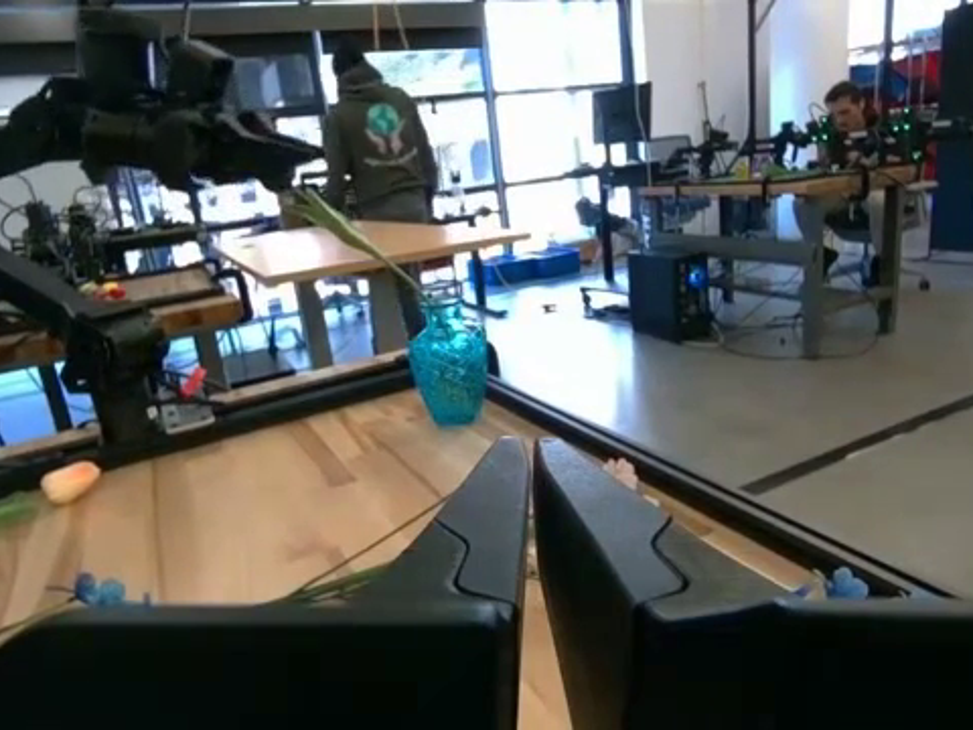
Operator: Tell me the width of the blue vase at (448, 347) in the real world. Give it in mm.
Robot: 75 mm.
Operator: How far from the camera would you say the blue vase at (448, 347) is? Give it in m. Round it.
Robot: 0.65 m.
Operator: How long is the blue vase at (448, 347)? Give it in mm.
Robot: 123 mm.
